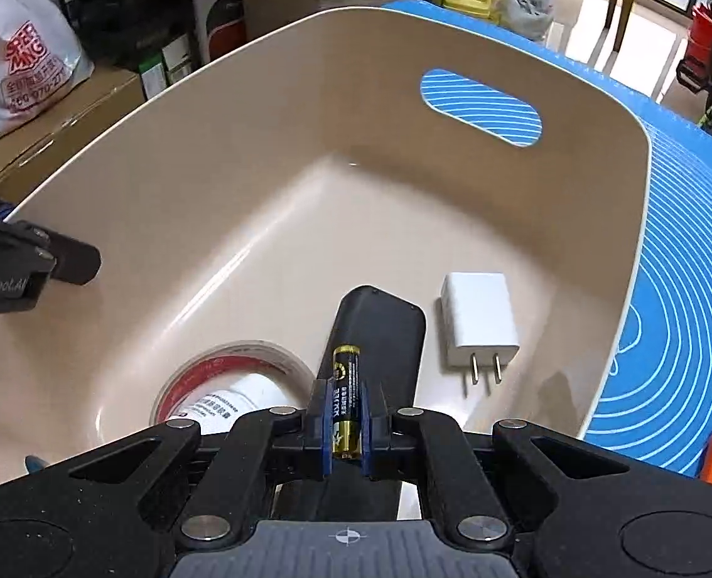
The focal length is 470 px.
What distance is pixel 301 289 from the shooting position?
0.264 meters

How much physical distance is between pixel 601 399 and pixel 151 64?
3.402 ft

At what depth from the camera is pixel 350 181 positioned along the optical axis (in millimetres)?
316

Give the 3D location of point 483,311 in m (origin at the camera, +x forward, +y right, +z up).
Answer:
(0.235, 0.065, -0.012)

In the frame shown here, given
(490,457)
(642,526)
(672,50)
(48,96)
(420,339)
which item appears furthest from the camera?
(672,50)

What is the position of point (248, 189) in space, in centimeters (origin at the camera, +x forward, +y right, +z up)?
(26.8, -6.3, 5.8)

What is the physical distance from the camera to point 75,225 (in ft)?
0.563

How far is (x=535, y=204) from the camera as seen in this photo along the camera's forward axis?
270 millimetres

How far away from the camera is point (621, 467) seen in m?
0.068

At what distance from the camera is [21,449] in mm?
134

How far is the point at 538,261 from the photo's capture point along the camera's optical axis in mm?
276

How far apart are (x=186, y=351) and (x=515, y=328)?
0.566 ft

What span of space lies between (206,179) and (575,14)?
7.321ft

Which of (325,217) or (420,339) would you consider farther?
(325,217)

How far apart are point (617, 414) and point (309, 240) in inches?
8.25

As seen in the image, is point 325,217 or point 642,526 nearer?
point 642,526

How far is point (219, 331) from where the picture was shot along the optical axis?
247 mm

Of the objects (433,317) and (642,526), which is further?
(433,317)

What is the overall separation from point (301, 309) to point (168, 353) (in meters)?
0.077

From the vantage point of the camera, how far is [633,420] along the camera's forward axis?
8.88 inches

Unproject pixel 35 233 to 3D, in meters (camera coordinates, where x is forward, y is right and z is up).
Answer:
(0.136, -0.112, 0.019)

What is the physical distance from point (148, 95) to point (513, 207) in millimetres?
940

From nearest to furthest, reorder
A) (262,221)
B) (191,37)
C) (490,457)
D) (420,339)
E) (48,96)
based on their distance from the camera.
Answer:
1. (490,457)
2. (420,339)
3. (262,221)
4. (48,96)
5. (191,37)
